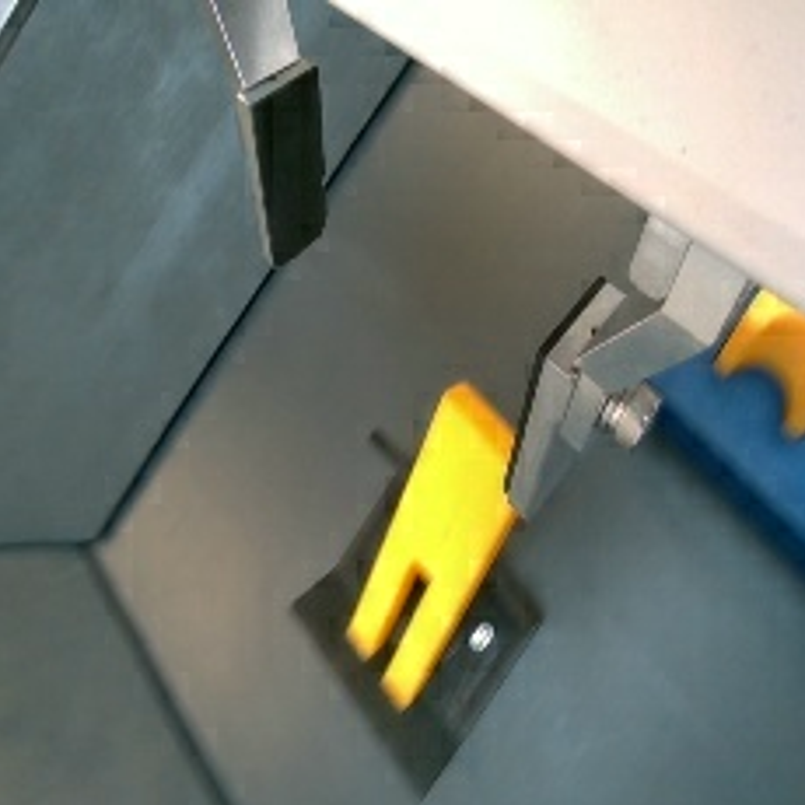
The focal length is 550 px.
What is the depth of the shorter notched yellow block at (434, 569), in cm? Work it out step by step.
Physical span ≈ 15.8 cm
Endpoints: (385, 691), (496, 415)
Apparent span = √((496 - 385)² + (691 - 415)²) = 297 px
Depth = focal length × physical span / apparent span = 550 × 15.8 / 297 = 29.3 cm
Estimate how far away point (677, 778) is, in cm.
30.6
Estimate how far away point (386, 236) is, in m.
0.42
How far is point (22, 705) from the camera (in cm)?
38.4
